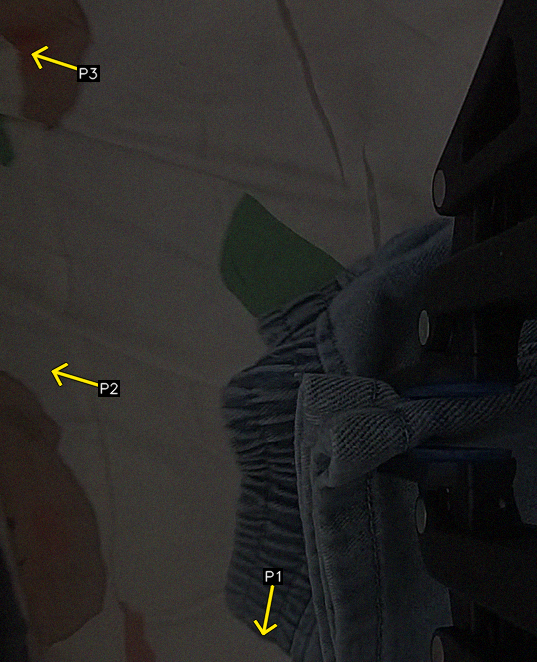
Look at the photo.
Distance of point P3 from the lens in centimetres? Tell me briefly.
Point P3 appears at a camera distance of 32.5 cm.

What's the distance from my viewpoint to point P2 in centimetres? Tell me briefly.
Point P2 is at a depth of 37.6 cm.

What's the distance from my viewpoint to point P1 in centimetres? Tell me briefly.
The distance from the camera to point P1 is 26.8 cm.

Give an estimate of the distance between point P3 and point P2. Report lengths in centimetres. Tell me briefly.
The distance separating point P3 and point P2 is roughly 19.2 cm.

